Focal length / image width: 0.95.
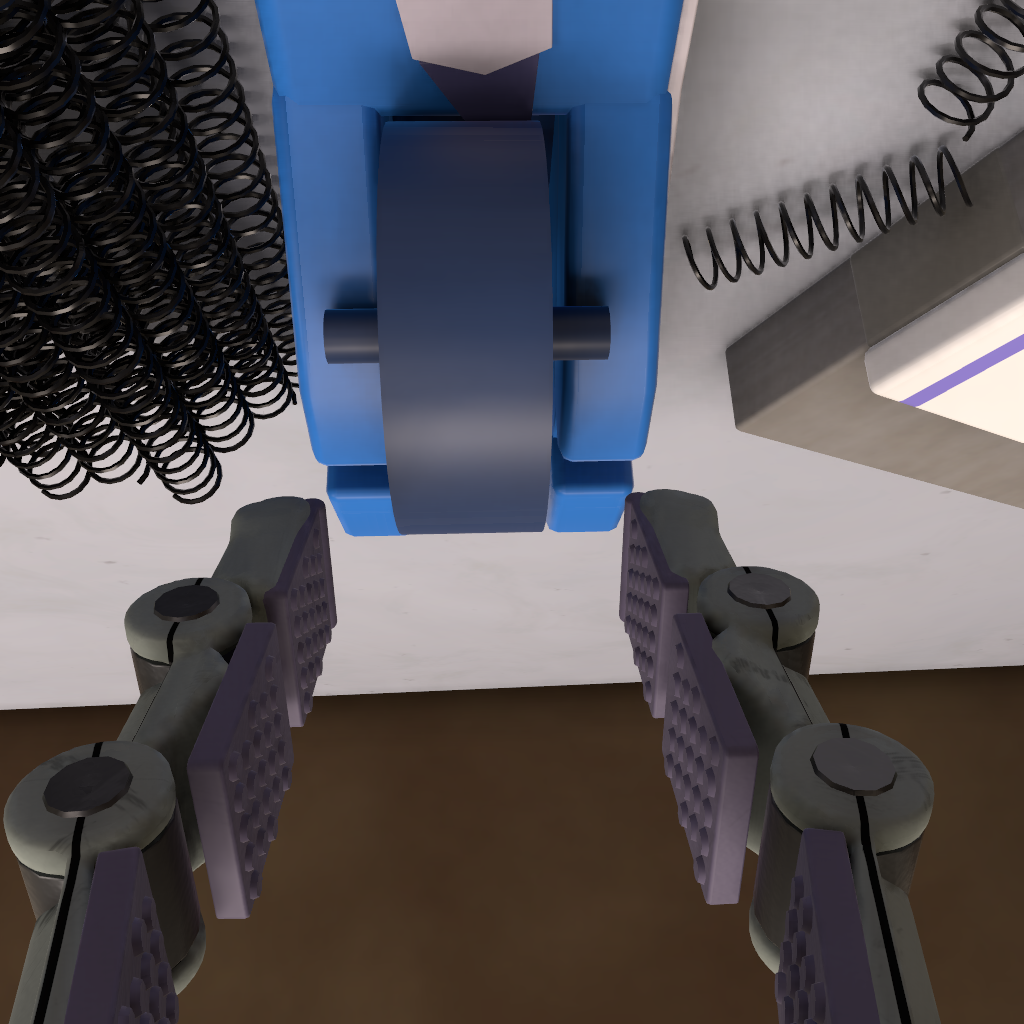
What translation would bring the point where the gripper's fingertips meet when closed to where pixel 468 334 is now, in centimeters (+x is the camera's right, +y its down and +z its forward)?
(-0.2, -4.2, 0.7)

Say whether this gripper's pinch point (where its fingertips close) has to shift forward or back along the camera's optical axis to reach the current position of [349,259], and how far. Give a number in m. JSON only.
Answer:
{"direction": "forward", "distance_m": 0.041}

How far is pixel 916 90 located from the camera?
0.714 ft

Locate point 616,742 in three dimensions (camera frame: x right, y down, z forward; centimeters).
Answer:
(7.8, 17.2, 73.2)

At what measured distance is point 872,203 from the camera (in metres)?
0.233

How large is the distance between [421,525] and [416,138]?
0.064m

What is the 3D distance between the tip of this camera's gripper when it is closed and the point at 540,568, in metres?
0.357

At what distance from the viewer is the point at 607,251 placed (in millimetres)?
182

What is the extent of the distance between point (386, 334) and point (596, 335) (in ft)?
0.156

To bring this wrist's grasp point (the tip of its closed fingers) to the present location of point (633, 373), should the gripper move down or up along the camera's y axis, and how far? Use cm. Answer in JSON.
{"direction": "up", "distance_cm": 4.2}

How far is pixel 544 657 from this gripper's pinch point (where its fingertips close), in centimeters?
52.3

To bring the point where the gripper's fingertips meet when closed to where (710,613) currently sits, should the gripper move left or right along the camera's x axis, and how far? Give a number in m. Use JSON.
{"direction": "right", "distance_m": 0.029}

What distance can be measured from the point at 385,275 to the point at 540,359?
2.6cm

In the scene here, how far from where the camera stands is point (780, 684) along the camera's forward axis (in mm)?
109

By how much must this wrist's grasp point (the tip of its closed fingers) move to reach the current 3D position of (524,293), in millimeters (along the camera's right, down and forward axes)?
(7, -48, 7)

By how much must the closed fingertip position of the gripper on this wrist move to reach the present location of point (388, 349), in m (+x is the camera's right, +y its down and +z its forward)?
(-0.013, -0.039, 0.007)

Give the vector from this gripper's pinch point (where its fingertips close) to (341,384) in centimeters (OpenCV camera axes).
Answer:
(-2.8, -4.0, 5.1)

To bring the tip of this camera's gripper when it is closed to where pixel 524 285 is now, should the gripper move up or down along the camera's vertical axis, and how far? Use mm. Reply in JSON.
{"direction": "up", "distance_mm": 49}

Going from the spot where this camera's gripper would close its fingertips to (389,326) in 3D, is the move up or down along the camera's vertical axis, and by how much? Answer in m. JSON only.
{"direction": "up", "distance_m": 0.043}

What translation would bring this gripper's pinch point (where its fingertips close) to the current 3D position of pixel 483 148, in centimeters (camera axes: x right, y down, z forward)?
(0.0, -7.3, 1.6)
